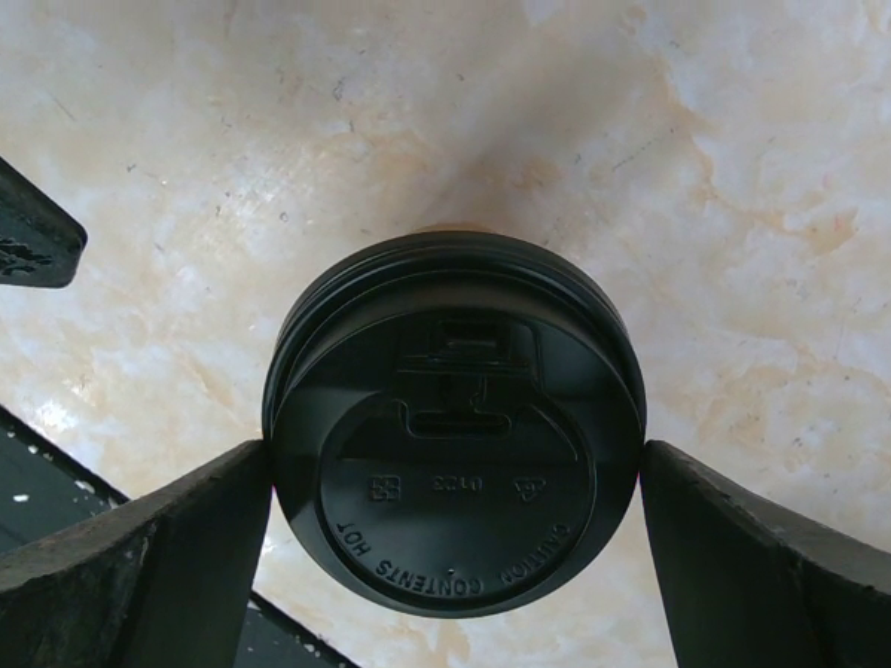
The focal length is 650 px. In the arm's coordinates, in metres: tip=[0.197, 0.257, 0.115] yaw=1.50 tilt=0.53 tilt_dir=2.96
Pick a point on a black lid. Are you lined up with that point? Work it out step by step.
Black lid: at (452, 400)
Spot straight below the gripper: (456, 450)
Gap right in the image ~ -0.001 m
Gap up in the image ~ 0.019 m
Image right, in the arm's axes = (cos(yaw), sin(yaw)) = (cos(1.50), sin(1.50)) = (0.071, 0.997)
Image up, in the arm's axes = (-sin(yaw), cos(yaw)) = (-0.997, 0.071)
Move = gap right * image right + gap up * image up = -0.001 * (0.071, 0.997) + 0.019 * (-0.997, 0.071) = (-0.019, 0.000) m
Target = tip + move = (0.197, 0.257) + (-0.019, 0.000) = (0.178, 0.257) m
Length of the move = sqrt((-0.019)**2 + 0.000**2) = 0.019 m
Lined up (within 0.02 m)? 0.019 < 0.02, so yes
